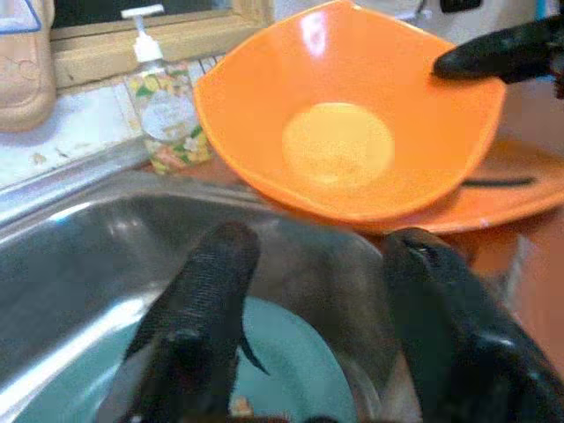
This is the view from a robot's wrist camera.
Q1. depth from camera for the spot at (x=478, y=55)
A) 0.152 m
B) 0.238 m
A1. B

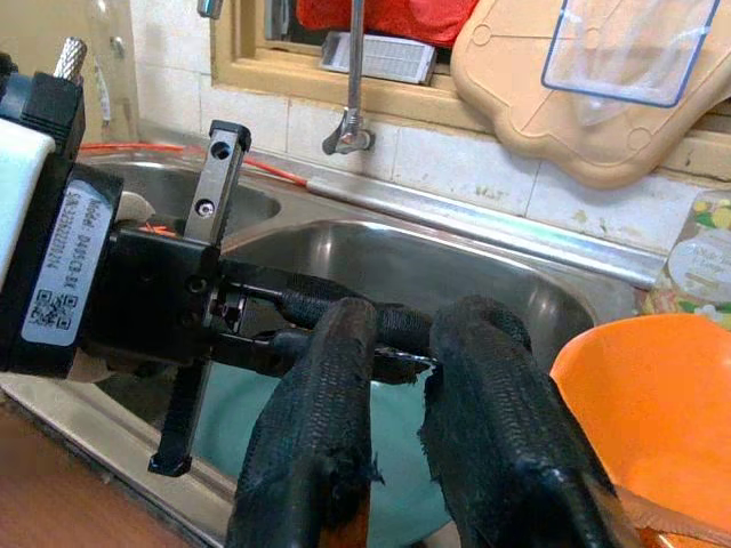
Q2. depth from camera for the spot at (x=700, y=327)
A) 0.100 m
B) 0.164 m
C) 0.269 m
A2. C

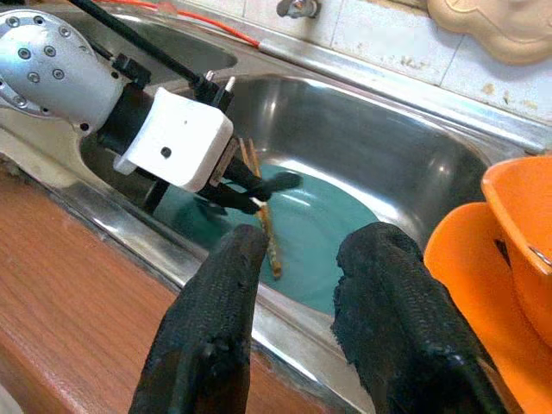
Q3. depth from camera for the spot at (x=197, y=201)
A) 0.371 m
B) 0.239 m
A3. A

